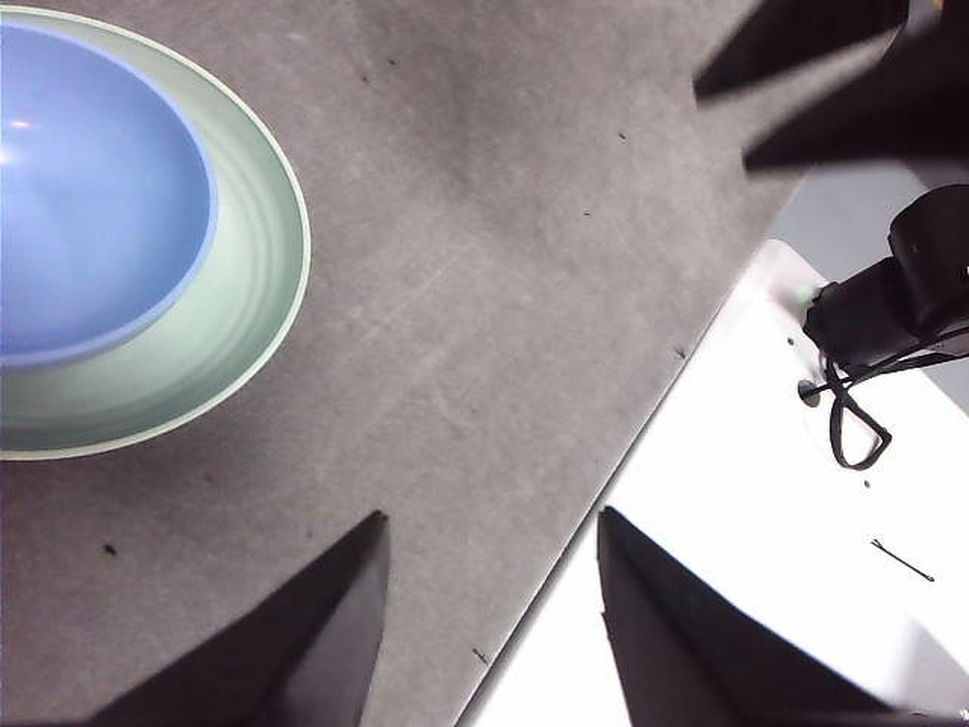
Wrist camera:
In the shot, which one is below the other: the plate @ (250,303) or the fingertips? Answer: the fingertips
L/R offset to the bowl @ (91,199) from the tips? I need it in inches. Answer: 6.8 in to the left
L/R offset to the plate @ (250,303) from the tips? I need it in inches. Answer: 4.4 in to the left
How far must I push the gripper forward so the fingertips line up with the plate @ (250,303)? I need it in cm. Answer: approx. 19.3 cm
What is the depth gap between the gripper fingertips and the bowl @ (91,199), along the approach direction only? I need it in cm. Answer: approx. 19.4 cm
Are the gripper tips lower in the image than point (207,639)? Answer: no
